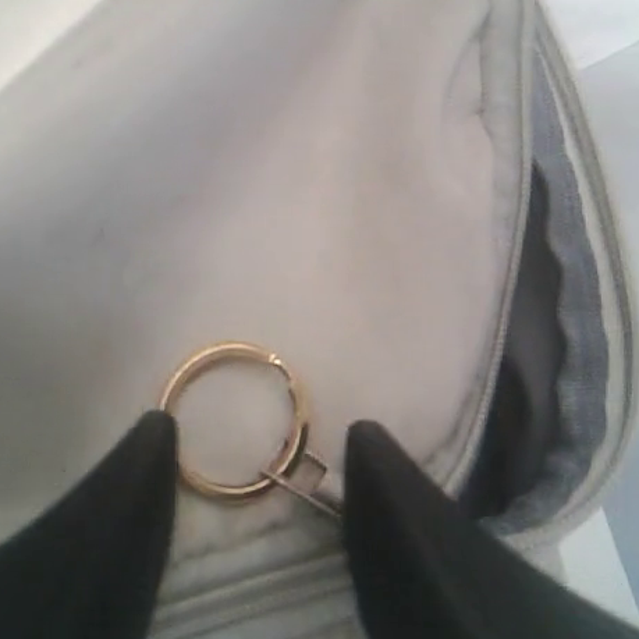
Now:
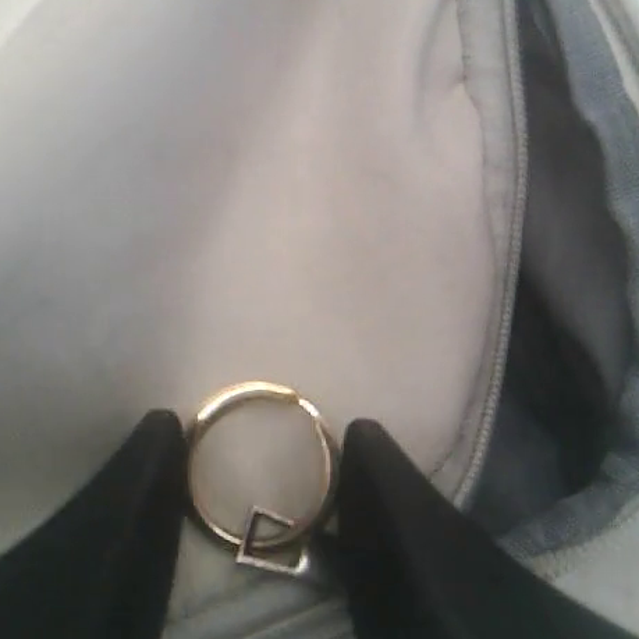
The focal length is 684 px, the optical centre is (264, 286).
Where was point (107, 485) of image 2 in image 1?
on the gripper
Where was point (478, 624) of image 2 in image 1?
on the gripper
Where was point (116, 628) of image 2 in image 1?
on the gripper
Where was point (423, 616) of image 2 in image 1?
on the gripper
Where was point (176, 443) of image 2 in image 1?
on the gripper
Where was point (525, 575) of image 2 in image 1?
on the gripper
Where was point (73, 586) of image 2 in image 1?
on the gripper
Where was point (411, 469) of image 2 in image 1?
on the gripper
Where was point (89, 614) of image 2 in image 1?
on the gripper
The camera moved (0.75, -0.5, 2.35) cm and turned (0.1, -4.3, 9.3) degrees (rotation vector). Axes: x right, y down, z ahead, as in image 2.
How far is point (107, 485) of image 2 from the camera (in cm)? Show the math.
In image 1: it moves with the camera, so can't triangulate
Depth by eye ≈ 9.0 cm
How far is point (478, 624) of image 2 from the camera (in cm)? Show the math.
In image 1: it moves with the camera, so can't triangulate
Depth by eye ≈ 6.4 cm
